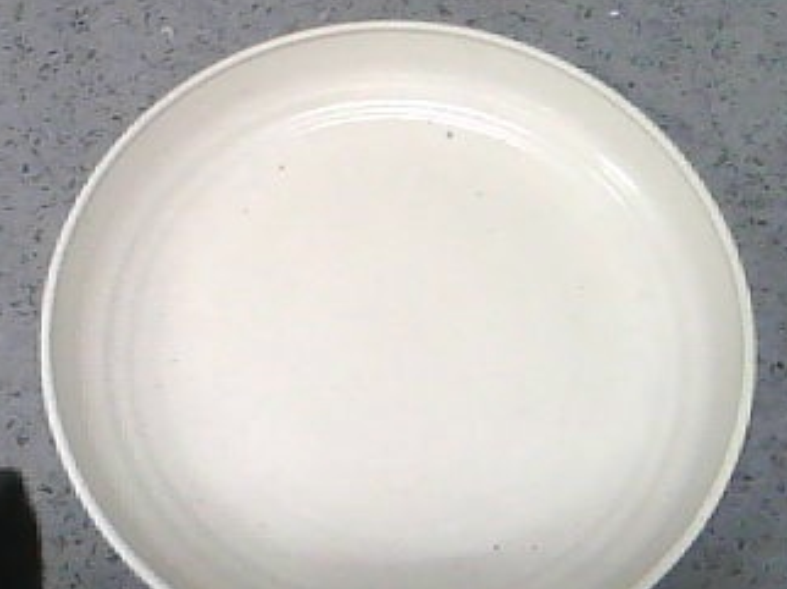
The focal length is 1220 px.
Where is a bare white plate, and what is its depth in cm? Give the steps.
Pixel: (402, 343)
Endpoints: (40, 351), (756, 351)
Size in the image = 756 - 40 = 716 px
Actual size: about 19.1 cm
Depth = focal length * actual size / size in the image = 1220 * 19.1 / 716 = 32.5 cm
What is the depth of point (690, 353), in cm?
34.1
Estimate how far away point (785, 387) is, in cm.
35.5
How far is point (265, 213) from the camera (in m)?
0.362
